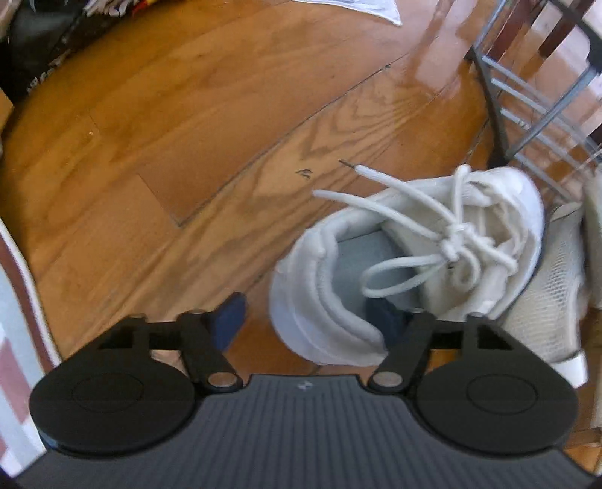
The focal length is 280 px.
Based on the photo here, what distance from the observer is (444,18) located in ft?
1.414

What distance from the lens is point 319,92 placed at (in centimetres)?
26.7

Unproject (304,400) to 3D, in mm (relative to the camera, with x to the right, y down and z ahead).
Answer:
(0, 36, 55)

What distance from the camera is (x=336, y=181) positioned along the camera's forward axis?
0.231 m

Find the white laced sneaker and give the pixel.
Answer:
[414, 241]

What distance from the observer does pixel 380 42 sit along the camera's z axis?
32.9 cm

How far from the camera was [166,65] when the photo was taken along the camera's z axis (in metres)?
0.257

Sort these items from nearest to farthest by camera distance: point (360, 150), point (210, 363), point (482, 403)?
point (482, 403), point (210, 363), point (360, 150)

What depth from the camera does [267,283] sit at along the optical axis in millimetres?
193

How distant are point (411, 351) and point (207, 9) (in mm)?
499

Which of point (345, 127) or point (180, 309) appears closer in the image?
point (180, 309)

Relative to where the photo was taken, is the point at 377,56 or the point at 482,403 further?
the point at 377,56

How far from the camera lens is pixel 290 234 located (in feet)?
0.683

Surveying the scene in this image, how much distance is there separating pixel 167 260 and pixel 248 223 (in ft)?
0.218

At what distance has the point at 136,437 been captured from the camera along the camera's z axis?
0.038 meters

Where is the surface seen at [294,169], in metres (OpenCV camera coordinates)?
(-0.009, -0.056, 0.229)

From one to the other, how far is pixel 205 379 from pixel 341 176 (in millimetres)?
201

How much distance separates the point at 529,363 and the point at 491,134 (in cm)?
34.3
